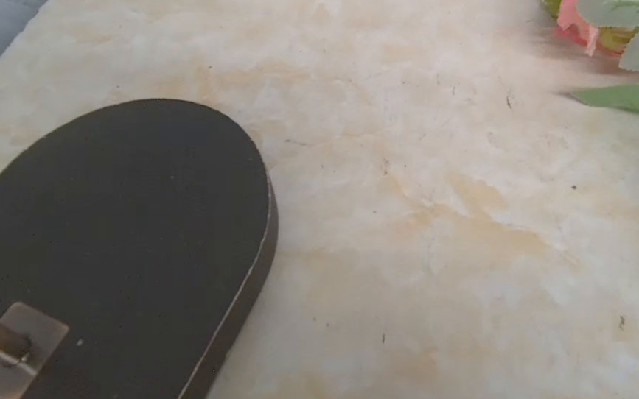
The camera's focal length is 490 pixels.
- depth to the spot at pixel column 636, row 26: 0.209 m.
- lens-to-spot at pixel column 88, row 80 distance: 0.256 m.
- the spot at pixel column 405, row 32 observed depth: 0.253 m.
- the spot at pixel column 232, row 111 camera range: 0.234 m.
- lens-to-spot at pixel column 299, row 377 distance: 0.173 m.
- measured depth of the spot at pixel column 427, row 101: 0.227 m.
